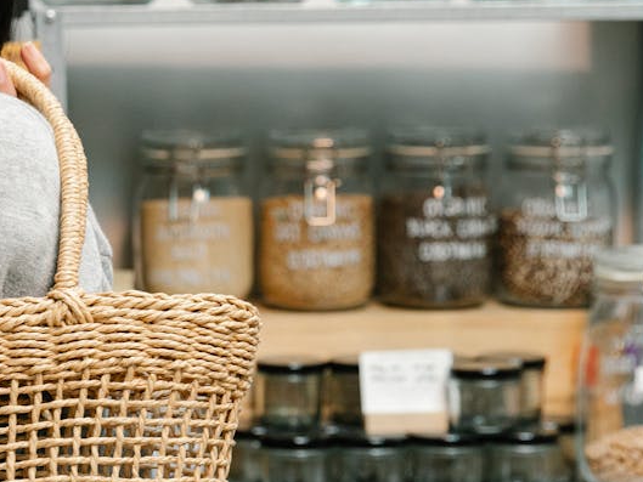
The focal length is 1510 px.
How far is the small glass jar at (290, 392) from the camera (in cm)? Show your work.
Opposite edges: (290, 360), (290, 433)
Physical size: about 7.8 cm
Size in pixels = 433 - 360 = 73 px
Depth = focal length * physical size / size in pixels = 1510 * 7.8 / 73 = 161.3 cm
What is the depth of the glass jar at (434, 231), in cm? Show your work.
Opposite edges: (436, 129), (434, 310)
Physical size: about 19.6 cm
Size in pixels = sqrt((436 - 434)^2 + (310 - 129)^2) = 181 px
Depth = focal length * physical size / size in pixels = 1510 * 19.6 / 181 = 163.5 cm
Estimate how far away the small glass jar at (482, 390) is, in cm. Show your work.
Opposite edges: (488, 355), (488, 436)
Physical size: about 8.6 cm
Size in pixels = 436 - 355 = 81 px
Depth = focal length * physical size / size in pixels = 1510 * 8.6 / 81 = 160.3 cm
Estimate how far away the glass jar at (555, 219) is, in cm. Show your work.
Opposite edges: (563, 129), (549, 308)
Physical size: about 19.5 cm
Size in pixels = sqrt((563 - 549)^2 + (308 - 129)^2) = 180 px
Depth = focal length * physical size / size in pixels = 1510 * 19.5 / 180 = 163.6 cm
